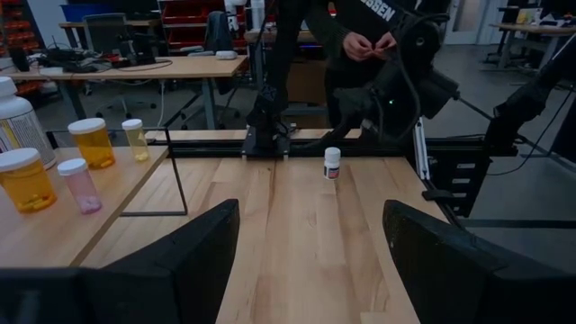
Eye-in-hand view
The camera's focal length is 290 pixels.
(1) When adding a border on one side to centre the pink vial located at <73, 167>, which side gets the border, right or left?
Solution: Left
(2) Say someone nudges the small yellow vial located at <88, 131> straight toward the middle of the picture. Would it slide right or left?
Solution: Right
(3) From the middle of the image, which direction, left or right, should a sideways sweep go so that it meets the small yellow vial located at <88, 131> on its way to the border?
Solution: Left
